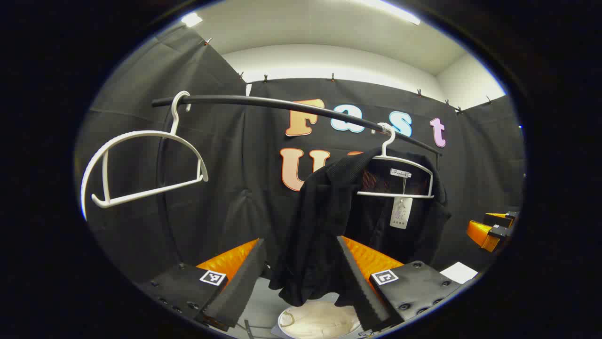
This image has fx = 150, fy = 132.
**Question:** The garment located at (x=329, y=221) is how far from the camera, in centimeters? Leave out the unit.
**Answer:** 33.3

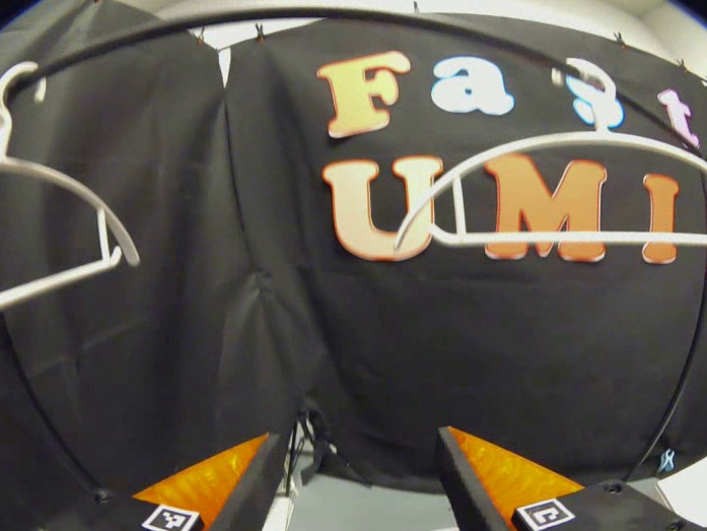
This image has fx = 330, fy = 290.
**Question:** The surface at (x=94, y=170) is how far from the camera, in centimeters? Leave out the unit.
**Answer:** 50.3

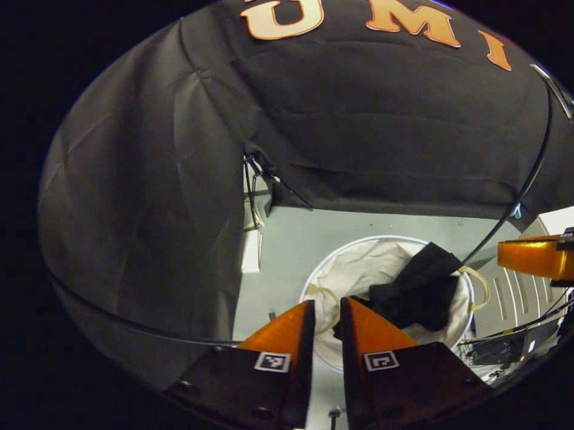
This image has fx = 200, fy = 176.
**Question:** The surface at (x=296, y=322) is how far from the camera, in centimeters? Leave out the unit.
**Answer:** 11.9

